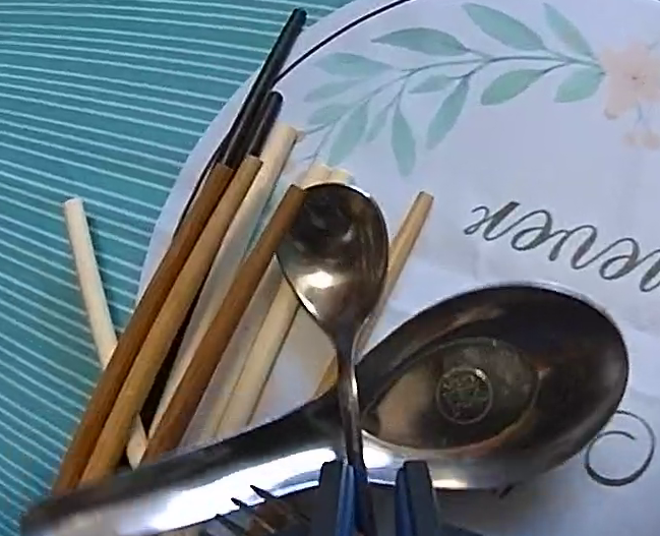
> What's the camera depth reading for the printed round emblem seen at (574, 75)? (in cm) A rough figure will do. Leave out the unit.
13
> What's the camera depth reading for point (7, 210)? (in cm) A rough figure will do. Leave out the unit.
17
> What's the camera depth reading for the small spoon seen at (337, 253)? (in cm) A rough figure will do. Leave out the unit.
13
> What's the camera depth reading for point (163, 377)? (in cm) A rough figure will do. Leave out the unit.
14
